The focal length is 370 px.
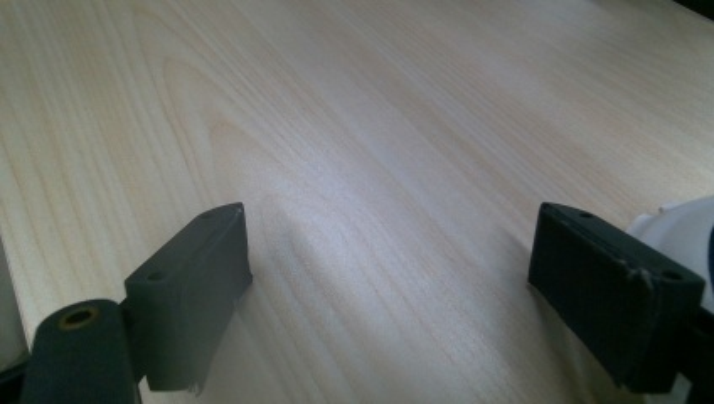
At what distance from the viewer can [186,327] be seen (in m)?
0.06

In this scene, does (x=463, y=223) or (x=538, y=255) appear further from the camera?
(x=463, y=223)

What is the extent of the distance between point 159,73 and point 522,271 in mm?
151

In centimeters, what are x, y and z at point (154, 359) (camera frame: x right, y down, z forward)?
(-3.5, 2.7, 6.2)

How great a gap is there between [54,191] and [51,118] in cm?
3.4

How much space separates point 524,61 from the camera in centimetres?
14.4

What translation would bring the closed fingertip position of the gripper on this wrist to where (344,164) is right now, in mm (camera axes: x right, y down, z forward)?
(-13, -19, 10)

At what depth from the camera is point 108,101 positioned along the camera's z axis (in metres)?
0.14

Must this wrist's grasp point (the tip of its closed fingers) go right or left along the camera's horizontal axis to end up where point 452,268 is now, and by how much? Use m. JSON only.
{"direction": "right", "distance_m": 0.018}

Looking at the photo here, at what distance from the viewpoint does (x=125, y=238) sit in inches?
4.37

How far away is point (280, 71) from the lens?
0.14 meters

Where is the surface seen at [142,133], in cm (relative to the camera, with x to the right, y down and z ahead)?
(-7.7, -2.4, 13.1)

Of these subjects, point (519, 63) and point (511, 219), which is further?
point (519, 63)

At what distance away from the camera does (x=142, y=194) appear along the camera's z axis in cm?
11.8

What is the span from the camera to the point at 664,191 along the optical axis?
0.378ft

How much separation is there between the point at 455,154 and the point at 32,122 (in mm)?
154

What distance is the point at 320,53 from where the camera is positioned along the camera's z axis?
0.491 ft

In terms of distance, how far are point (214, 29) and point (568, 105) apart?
0.15 metres

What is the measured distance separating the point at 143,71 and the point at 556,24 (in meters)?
0.17

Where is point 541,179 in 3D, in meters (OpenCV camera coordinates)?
(0.060, -0.007, 0.118)

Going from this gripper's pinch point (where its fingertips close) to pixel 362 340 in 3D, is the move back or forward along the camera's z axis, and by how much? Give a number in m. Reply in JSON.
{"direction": "back", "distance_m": 0.017}

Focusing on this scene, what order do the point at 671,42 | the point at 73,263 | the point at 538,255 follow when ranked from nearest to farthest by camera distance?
1. the point at 538,255
2. the point at 73,263
3. the point at 671,42

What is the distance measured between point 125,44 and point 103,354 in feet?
0.49

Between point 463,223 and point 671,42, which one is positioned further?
point 671,42

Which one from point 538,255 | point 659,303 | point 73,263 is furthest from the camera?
point 73,263

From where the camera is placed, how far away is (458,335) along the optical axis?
0.10m

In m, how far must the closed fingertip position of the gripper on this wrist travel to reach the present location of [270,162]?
0.04
